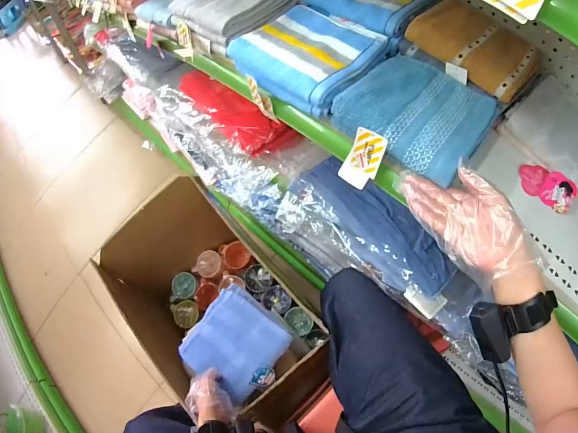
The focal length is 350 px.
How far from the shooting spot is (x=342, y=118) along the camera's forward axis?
423 mm

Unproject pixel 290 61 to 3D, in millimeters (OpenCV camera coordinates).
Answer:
(-5, -213, 452)

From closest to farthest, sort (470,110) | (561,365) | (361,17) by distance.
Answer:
(561,365)
(470,110)
(361,17)

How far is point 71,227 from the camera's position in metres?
1.348

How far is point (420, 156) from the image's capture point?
38.5 cm

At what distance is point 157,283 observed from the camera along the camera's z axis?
106.0 centimetres

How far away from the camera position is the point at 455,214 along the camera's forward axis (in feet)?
1.187

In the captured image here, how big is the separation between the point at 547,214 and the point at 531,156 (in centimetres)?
9.5

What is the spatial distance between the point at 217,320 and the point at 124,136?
123.4cm

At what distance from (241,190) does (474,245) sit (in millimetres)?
566

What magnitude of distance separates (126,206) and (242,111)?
903 millimetres

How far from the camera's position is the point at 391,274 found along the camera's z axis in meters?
0.622

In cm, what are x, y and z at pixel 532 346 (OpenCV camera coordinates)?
(26.0, 13.9, 29.3)

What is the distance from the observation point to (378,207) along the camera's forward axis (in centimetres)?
66.5

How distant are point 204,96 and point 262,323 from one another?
58.1cm

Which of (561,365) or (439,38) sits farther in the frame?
(439,38)

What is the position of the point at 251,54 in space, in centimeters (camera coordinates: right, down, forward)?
(-6.3, -23.7, 47.6)

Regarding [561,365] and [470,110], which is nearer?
[561,365]

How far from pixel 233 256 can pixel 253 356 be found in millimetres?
488

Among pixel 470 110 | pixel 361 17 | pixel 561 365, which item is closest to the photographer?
pixel 561 365

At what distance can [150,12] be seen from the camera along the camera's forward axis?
630 millimetres

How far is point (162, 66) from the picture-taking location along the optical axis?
0.983 m
